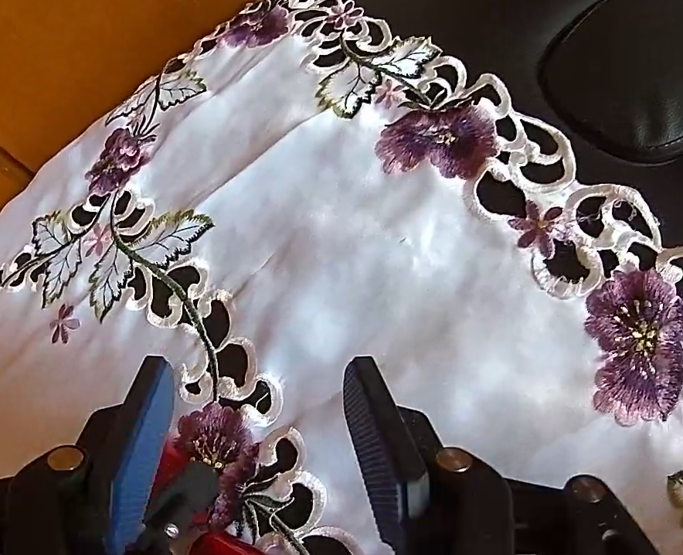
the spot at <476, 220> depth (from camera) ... 20.8 centimeters
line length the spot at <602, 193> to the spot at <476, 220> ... 6.2 centimeters
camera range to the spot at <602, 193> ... 19.1 centimeters
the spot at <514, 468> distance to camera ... 15.9 centimeters
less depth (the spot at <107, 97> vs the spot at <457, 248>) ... The spot at <457, 248>
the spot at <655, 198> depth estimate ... 18.1 centimeters
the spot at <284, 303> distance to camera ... 22.2 centimeters
